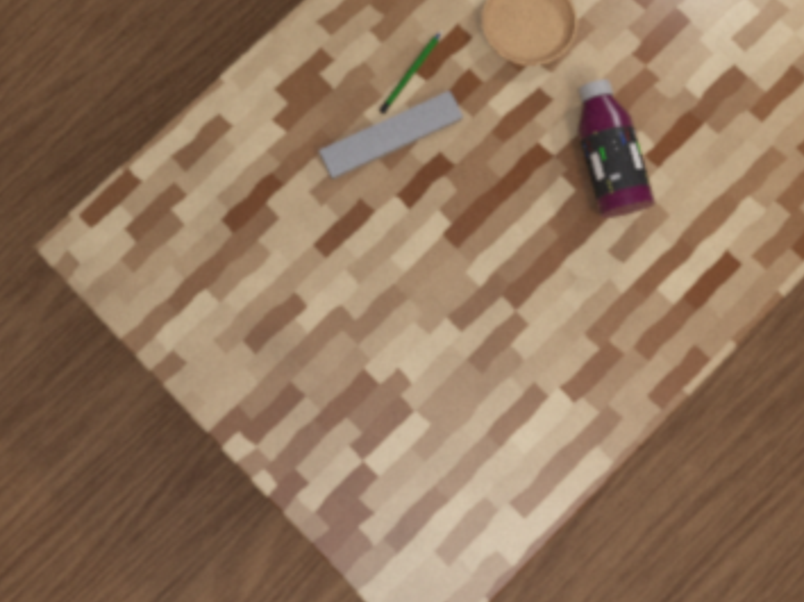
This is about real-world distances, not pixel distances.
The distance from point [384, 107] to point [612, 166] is 215 millimetres.
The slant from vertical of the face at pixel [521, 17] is 90 deg.
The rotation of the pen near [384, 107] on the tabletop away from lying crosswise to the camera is 55 deg.
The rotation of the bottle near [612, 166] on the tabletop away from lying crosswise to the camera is 77 deg.
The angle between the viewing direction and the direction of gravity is 10 deg.
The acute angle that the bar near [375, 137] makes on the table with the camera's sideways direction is 26 deg.
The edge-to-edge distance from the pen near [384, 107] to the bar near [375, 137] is 8 millimetres.
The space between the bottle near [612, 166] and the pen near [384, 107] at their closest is 139 millimetres.
